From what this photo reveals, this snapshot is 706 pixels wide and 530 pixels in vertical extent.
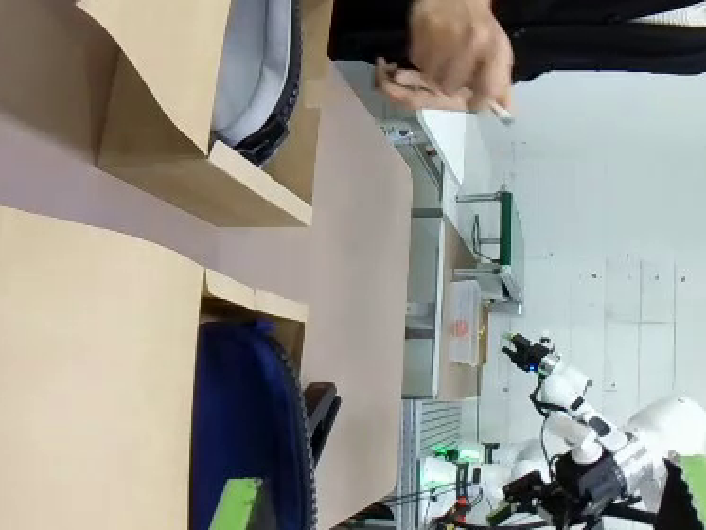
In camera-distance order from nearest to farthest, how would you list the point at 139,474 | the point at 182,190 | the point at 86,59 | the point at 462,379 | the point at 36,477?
1. the point at 36,477
2. the point at 139,474
3. the point at 86,59
4. the point at 182,190
5. the point at 462,379

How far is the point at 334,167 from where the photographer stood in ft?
2.896

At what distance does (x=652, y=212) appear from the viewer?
3.306 meters

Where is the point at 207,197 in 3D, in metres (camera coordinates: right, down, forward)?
(-0.111, -0.051, 0.512)

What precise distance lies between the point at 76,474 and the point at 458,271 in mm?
2102

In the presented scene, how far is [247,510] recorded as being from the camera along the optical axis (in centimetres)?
12.5

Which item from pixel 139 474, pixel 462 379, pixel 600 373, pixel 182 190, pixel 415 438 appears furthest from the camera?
pixel 600 373

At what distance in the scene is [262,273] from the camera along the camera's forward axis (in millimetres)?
688

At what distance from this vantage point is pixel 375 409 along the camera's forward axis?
1077 millimetres

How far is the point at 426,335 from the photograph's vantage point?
222.3 cm

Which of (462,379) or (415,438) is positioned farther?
(462,379)

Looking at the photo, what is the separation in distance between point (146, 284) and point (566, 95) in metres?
3.139

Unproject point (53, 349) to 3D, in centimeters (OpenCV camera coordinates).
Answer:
(-13.5, 3.6, 28.8)

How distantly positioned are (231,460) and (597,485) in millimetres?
499

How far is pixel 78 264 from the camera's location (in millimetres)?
306

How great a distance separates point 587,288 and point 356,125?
264.4 cm

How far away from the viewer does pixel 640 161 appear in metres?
3.374

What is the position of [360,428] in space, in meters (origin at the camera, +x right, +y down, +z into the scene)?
(0.009, 0.243, 1.005)

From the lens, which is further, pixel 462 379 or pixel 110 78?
pixel 462 379

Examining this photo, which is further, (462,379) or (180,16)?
(462,379)

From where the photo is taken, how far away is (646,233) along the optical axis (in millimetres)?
3293

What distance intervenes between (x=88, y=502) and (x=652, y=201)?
11.411ft

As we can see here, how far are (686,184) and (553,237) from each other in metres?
0.775
